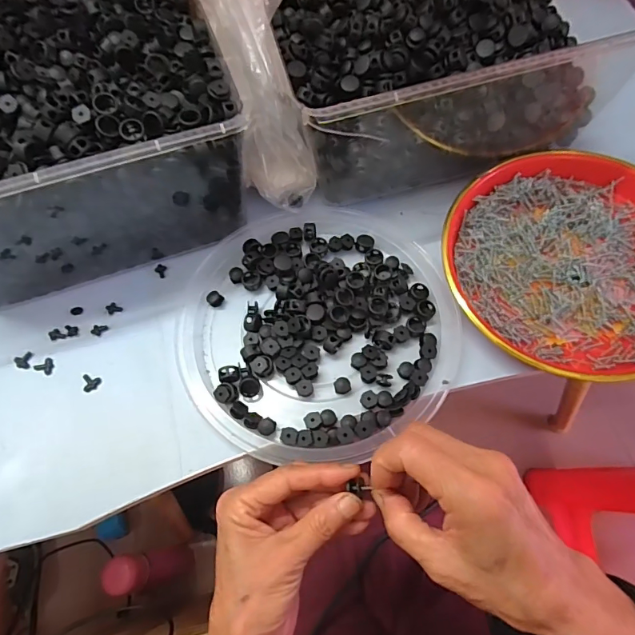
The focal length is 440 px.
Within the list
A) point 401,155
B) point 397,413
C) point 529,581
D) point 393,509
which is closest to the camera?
point 529,581

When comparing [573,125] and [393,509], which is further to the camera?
[573,125]

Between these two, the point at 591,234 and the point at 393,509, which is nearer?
the point at 393,509

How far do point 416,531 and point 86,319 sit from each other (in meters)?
0.332

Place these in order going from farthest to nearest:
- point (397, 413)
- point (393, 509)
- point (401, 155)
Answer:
point (401, 155)
point (397, 413)
point (393, 509)

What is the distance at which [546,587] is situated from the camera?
0.667ft

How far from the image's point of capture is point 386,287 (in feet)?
1.290

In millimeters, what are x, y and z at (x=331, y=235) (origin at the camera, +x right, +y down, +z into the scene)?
(14, -77, 427)

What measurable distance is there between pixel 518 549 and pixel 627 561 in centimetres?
88.0

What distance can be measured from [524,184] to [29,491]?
501 millimetres

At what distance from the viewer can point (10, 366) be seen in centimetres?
38.3

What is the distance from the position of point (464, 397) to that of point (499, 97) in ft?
2.730

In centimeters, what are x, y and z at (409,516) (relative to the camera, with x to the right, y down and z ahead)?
(5.0, 10.7, 23.5)

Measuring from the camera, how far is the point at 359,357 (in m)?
0.371

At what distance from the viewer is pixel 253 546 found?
248 mm

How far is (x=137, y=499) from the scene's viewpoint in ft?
1.116

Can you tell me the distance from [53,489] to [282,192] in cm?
30.6

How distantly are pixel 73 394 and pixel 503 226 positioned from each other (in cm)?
40.7

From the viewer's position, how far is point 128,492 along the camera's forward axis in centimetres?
34.2

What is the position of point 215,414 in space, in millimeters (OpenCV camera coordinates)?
(-81, 78, 351)

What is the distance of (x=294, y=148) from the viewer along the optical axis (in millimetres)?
384

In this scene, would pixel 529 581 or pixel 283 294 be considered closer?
pixel 529 581

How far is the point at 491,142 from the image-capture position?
1.342ft
